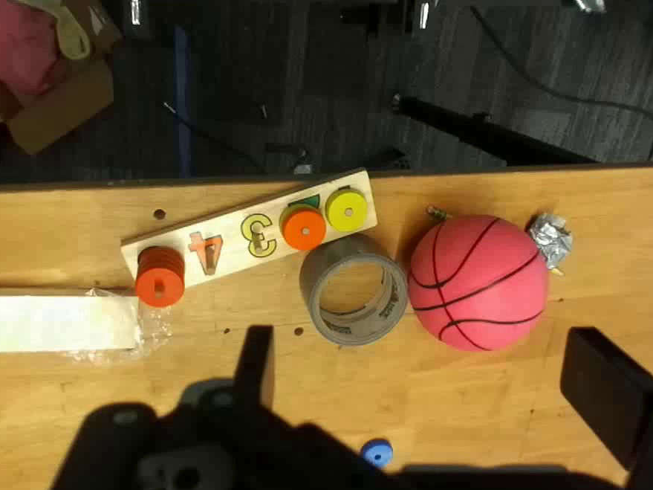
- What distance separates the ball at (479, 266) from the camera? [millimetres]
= 437
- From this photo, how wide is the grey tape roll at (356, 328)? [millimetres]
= 92
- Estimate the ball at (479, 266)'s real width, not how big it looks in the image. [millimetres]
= 115
